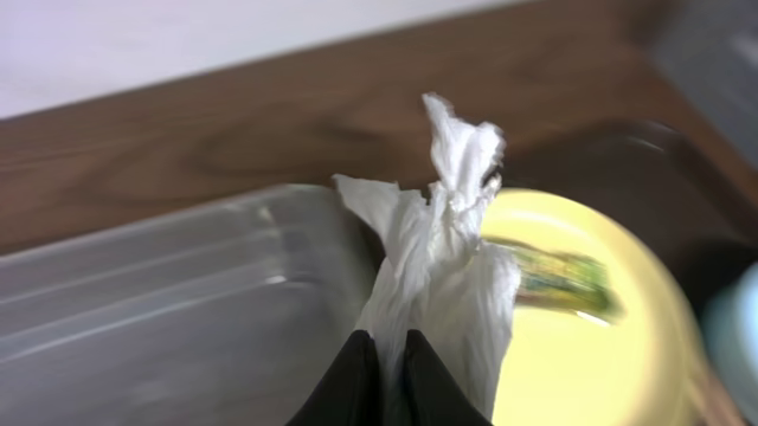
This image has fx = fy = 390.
### Sideways, where's the yellow plate at (593,373) compared to the fingertips in centimeters? Leave out the unit. Use signs: + is right.
13.8

### Teleop check: in the wrist view, should I jog up or down to line up with the yellow plate at (593,373), and how far in centimeters? Leave out the unit. Use signs: + is down.
12.8

### how far ahead along the gripper direction is the yellow plate at (593,373)
Use centimeters. Leave out the unit.
10.5

